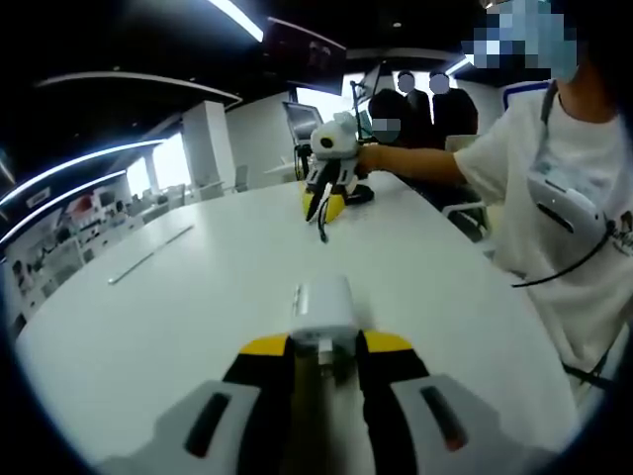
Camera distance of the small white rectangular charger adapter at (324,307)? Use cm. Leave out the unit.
11.2
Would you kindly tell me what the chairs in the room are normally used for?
Chairs are normally used for sitting on.
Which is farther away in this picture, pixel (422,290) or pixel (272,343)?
pixel (422,290)
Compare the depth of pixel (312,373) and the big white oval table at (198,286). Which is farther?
big white oval table at (198,286)
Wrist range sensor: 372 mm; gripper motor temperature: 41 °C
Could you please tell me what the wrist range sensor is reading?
The wrist range sensor is reading 372 mm.
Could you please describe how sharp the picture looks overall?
Somewhat soft and blurry.
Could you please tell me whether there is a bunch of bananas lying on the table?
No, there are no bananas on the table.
